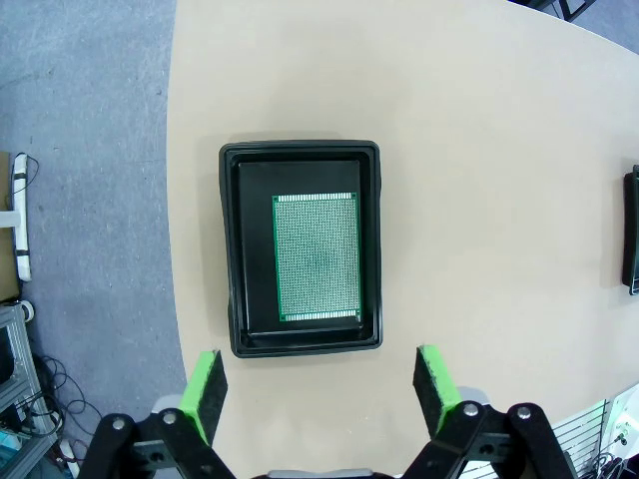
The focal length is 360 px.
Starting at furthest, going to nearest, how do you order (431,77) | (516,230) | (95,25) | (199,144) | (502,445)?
(95,25)
(516,230)
(431,77)
(199,144)
(502,445)

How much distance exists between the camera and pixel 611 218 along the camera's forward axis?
1.287 ft

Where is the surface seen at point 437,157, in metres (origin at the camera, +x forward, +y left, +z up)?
(0.348, -0.120, 0.089)

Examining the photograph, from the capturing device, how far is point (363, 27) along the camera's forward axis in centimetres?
32.7

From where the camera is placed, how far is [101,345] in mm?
1149

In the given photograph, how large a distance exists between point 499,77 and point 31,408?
1.71 m

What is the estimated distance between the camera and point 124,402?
1.18m

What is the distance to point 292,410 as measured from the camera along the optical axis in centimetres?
35.1

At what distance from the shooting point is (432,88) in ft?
1.12

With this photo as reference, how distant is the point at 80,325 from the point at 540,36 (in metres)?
1.55

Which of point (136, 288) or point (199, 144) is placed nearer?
point (199, 144)

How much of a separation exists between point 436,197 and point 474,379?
0.720ft

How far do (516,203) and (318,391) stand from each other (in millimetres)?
302

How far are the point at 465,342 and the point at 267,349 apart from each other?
0.719 feet

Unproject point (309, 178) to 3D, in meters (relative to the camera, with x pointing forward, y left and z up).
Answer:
(0.330, 0.011, 0.061)

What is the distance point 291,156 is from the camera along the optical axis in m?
0.32

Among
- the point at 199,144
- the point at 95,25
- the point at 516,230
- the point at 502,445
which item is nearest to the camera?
the point at 502,445

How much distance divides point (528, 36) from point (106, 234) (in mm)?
1298

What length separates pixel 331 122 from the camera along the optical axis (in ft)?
1.09

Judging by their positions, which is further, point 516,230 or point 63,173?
point 63,173

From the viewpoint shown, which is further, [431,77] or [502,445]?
[431,77]

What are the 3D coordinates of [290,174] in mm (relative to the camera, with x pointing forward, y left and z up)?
(327, 28, 65)

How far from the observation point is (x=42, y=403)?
1.02 m
